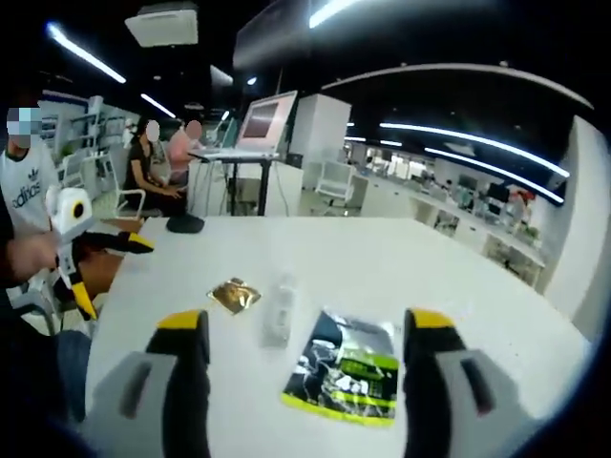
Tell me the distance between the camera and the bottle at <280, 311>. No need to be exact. around 0.22 m
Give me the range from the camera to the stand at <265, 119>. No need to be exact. around 0.69 m
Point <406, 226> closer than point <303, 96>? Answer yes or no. yes
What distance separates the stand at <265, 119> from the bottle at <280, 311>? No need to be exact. around 0.70 m
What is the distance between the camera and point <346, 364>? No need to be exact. around 0.19 m
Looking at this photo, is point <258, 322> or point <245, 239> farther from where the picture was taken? point <245, 239>
